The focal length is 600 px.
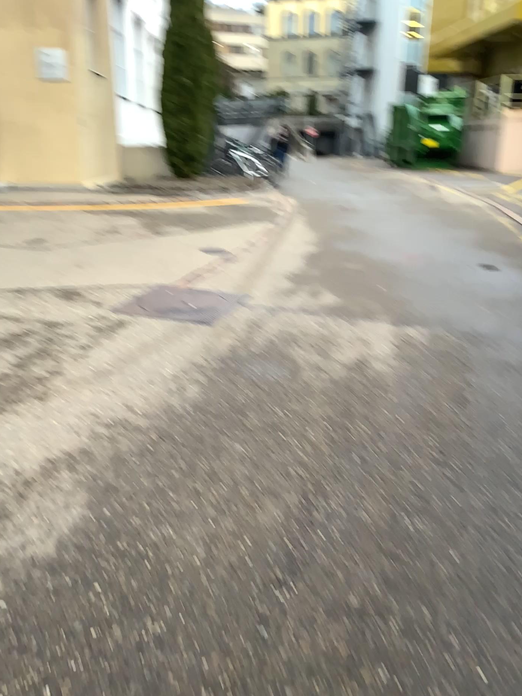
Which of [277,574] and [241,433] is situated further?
[241,433]

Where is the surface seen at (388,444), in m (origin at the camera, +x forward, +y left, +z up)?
(2.71, -0.57, -0.44)

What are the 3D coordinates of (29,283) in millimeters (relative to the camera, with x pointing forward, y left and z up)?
(4967, 1924, 534)

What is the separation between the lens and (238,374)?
11.1 feet

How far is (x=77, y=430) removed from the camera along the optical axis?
2753 mm

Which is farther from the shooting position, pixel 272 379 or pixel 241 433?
pixel 272 379

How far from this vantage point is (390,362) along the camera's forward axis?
3642mm

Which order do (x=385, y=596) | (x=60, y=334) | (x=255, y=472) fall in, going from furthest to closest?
(x=60, y=334), (x=255, y=472), (x=385, y=596)

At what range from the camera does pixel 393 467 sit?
8.30ft

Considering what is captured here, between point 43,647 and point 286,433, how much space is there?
141cm

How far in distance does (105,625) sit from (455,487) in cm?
143

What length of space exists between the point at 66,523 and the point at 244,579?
69 cm

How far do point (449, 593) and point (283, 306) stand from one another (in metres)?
3.05

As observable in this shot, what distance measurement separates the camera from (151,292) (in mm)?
4923

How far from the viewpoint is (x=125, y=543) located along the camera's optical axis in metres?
2.03

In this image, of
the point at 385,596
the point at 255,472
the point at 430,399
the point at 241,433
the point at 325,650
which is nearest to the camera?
the point at 325,650

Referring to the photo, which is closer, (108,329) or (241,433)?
(241,433)

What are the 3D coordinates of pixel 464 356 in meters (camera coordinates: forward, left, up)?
(3.76, -1.27, -0.06)

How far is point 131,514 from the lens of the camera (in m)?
2.17

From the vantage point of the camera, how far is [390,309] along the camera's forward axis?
4601 mm

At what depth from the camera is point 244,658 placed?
5.24 ft

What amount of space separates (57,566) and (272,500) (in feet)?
2.57

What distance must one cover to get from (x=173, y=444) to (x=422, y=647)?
135 cm
